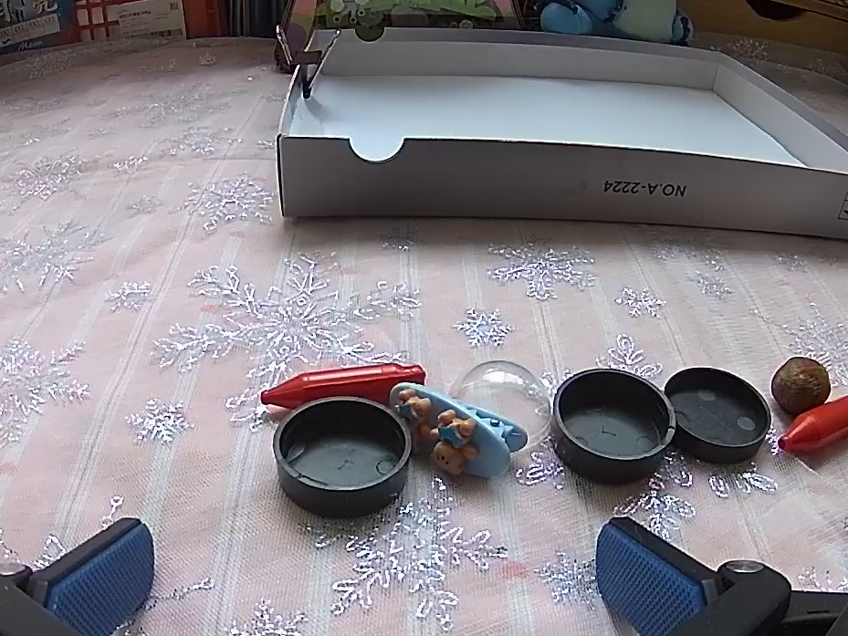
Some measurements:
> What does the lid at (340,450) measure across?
3.4 cm
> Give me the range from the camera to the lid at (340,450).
17.4 cm
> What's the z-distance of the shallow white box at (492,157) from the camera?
24.9 cm
